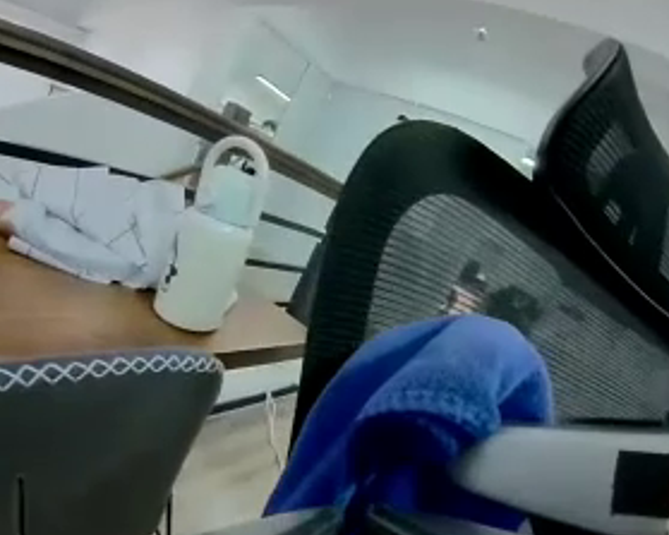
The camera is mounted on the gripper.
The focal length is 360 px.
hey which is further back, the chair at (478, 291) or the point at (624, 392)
The point at (624, 392).

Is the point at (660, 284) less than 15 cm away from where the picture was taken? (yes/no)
No.

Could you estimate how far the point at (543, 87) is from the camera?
281.3 cm.

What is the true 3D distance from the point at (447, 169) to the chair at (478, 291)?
7.8 cm.

